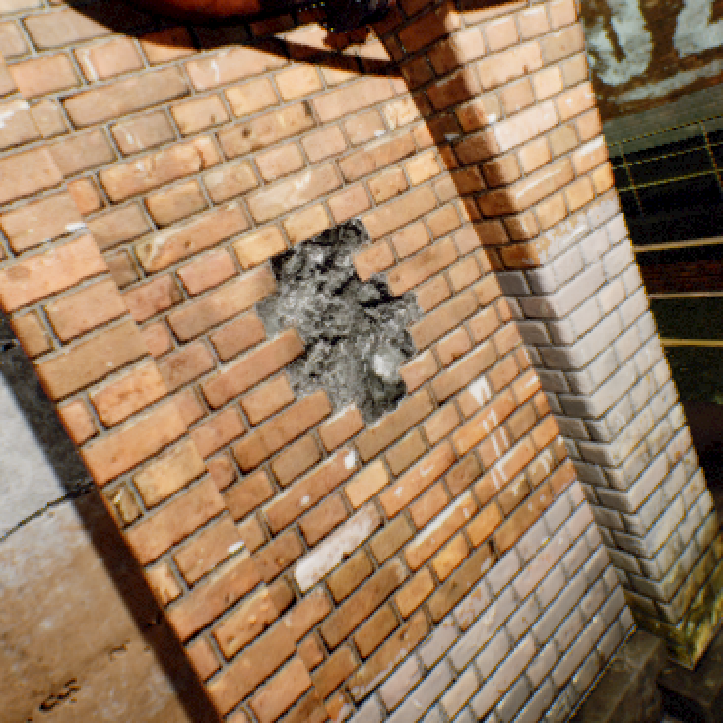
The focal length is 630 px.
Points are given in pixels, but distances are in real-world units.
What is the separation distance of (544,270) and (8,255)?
4.76 ft

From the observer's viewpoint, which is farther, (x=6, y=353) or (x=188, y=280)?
(x=188, y=280)

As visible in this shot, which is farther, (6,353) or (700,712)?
(700,712)

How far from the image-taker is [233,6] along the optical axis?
139cm

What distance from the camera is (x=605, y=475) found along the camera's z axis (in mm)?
2236

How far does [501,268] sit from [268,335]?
84 centimetres

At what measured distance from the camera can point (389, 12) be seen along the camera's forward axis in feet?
5.63

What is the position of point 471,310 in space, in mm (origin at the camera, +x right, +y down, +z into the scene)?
(358, -177, 2047)

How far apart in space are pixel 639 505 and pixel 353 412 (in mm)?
1107

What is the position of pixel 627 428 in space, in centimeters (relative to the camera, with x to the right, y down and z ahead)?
(90, 21, 220)

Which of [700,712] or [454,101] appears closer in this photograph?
[454,101]

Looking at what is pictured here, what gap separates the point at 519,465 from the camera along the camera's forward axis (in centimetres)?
219

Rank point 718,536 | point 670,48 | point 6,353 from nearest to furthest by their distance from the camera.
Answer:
point 6,353
point 718,536
point 670,48

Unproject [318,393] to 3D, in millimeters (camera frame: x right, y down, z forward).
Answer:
(-118, 74, 1750)

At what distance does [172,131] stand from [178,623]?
1.10m

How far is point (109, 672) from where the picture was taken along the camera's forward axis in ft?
4.65

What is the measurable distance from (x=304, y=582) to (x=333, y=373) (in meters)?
0.54

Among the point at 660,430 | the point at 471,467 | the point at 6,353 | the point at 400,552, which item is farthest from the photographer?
the point at 660,430

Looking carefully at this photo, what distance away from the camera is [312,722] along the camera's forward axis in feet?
5.25

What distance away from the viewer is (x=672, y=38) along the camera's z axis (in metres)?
9.77

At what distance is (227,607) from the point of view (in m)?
1.46

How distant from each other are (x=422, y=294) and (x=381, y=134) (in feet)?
1.65

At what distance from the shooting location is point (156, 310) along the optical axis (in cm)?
149
